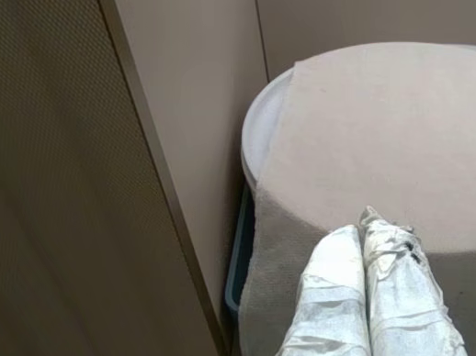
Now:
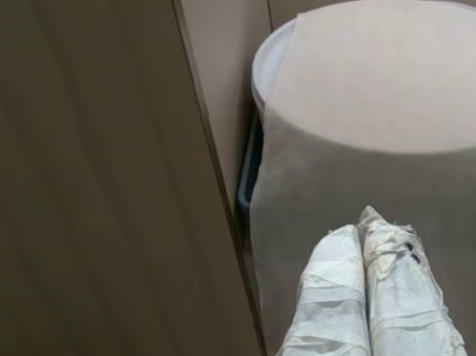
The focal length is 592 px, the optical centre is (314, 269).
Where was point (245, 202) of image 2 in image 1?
[233, 304]
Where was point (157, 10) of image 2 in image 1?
[108, 104]
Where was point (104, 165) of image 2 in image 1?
[55, 274]
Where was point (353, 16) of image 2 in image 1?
[359, 64]
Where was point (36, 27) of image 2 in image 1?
out of view
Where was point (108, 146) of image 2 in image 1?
[59, 254]
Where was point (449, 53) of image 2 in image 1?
[473, 112]
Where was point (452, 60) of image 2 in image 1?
out of view
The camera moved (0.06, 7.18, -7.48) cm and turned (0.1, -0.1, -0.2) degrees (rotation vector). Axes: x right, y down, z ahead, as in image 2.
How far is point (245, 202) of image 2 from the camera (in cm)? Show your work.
Same point in image 1: (233, 304)
Lens distortion: small
With the camera's turn undone = (233, 304) rotated by (-0.1, 0.1, 0.2) degrees = (234, 305)
Disparity in y = 305 - 202 = 103 px
Pixels from centre = 305 - 269 = 36 px
Depth = (focal length * move down - pixels from centre * move ahead) / disparity = (592 * 7.18 - 36 * (-7.48)) / 103 = (4250.56 - (-269.28)) / 103 = 4519.84 / 103 = 43.9 cm
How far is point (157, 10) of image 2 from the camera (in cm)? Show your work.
Same point in image 1: (108, 104)
Lens distortion: small
With the camera's turn undone = (108, 104) rotated by (-0.1, 0.1, 0.2) degrees = (110, 104)
Disparity in y = 104 - 10 = 94 px
Pixels from centre = 104 - 269 = -165 px
Depth = (focal length * move down - pixels from centre * move ahead) / disparity = (592 * 7.18 - (-165) * (-7.48)) / 94 = (4250.56 - 1234.2) / 94 = 3016.36 / 94 = 32.1 cm
